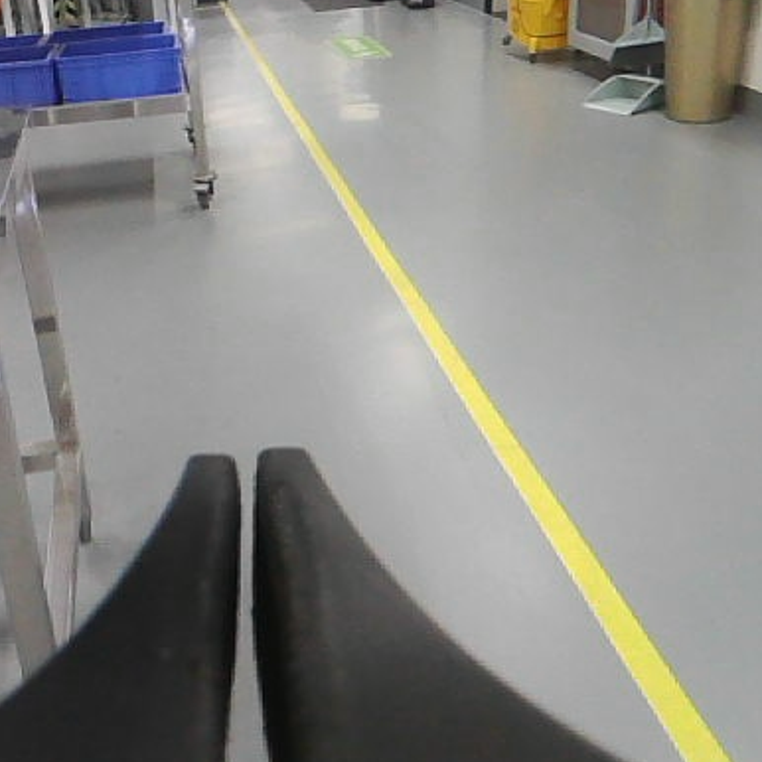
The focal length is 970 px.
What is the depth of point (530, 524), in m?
1.644
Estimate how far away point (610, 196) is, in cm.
308.0
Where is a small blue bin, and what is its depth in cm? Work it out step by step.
Location: (131, 68)
Endpoints: (60, 75), (180, 62)
Span in pixels = √((180 − 60)² + (75 − 62)²) = 121 px
Physical span ≈ 39.7 cm
Depth = focal length × physical span / span in pixels = 970 × 39.7 / 121 = 318.3 cm
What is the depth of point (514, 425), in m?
1.927
